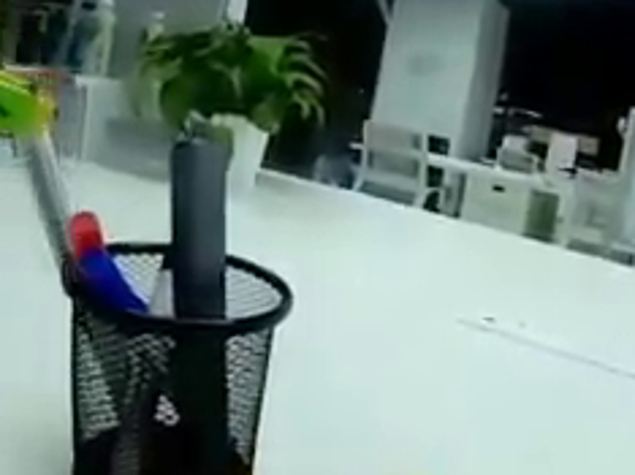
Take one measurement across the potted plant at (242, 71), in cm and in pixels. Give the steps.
Real span ~ 24.2 cm
Edge pixels: (181, 129), (281, 36)
Apparent span = sqrt((281 - 181)**2 + (129 - 36)**2) = 137 px
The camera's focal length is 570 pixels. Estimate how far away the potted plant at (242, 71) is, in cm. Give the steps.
Depth = focal length * real span / apparent span = 570 * 24.2 / 137 = 100.7 cm
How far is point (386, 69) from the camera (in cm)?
553.9
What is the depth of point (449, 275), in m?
0.70
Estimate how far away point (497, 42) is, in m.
5.40
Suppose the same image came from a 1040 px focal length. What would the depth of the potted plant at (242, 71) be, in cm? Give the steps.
Depth = focal length * real span / apparent span = 1040 * 24.2 / 137 = 183.7 cm
